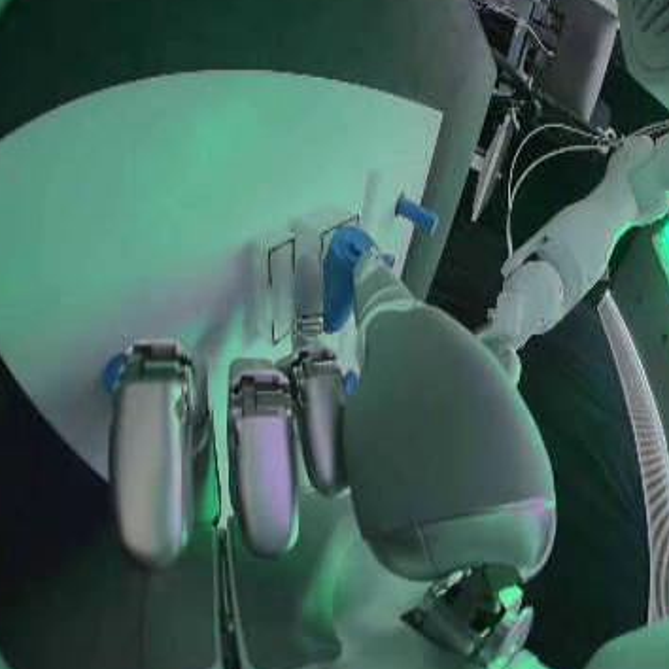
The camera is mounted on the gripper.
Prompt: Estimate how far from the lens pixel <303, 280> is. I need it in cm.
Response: 15.1

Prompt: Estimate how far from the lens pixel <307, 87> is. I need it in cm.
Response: 10.5

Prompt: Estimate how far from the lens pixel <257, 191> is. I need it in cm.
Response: 11.3

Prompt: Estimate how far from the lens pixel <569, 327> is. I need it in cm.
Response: 160.4

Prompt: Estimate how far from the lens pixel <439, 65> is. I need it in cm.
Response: 19.5

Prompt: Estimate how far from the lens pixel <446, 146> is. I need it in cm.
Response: 32.3

